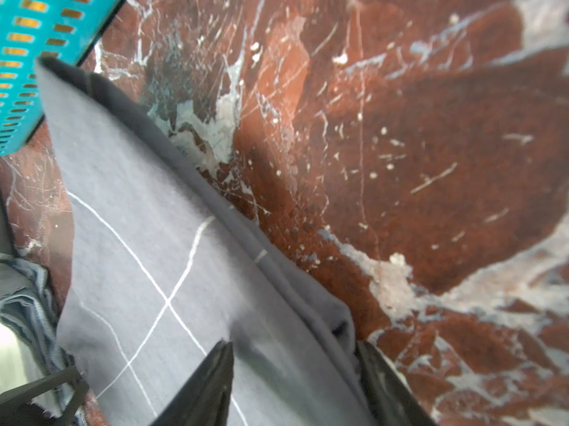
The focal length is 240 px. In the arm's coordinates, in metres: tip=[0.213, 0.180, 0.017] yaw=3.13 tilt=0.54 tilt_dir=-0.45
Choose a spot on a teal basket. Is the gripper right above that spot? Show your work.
Teal basket: pixel (9, 31)
Spot straight below the gripper: (295, 350)
Gap right in the image ≈ -0.144 m
Gap up in the image ≈ 0.123 m
Image right, in the arm's axes = (cos(yaw), sin(yaw)) = (cos(3.13), sin(3.13)) = (-1.000, 0.012)
Image up, in the arm's axes = (-sin(yaw), cos(yaw)) = (-0.012, -1.000)
Move = gap right * image right + gap up * image up = -0.144 * (-1.000, 0.012) + 0.123 * (-0.012, -1.000) = (0.143, -0.125) m
Target = tip + move = (0.213, 0.180) + (0.143, -0.125) = (0.356, 0.055) m
Distance to move = sqrt(0.143^2 + (-0.125)^2) = 0.190 m
Lined up (within 0.02 m)? 0.190 >= 0.02, so no
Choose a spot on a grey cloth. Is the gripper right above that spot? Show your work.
Grey cloth: pixel (182, 280)
Spot straight below the gripper: (295, 350)
Gap right in the image ≈ -0.058 m
Gap up in the image ≈ 0.016 m
Image right, in the arm's axes = (cos(yaw), sin(yaw)) = (cos(3.13), sin(3.13)) = (-1.000, 0.012)
Image up, in the arm's axes = (-sin(yaw), cos(yaw)) = (-0.012, -1.000)
Move = gap right * image right + gap up * image up = -0.058 * (-1.000, 0.012) + 0.016 * (-0.012, -1.000) = (0.058, -0.017) m
Target = tip + move = (0.213, 0.180) + (0.058, -0.017) = (0.271, 0.163) m
Distance to move = sqrt(0.058^2 + (-0.017)^2) = 0.060 m
Lined up (within 0.02 m)? 0.060 >= 0.02, so no
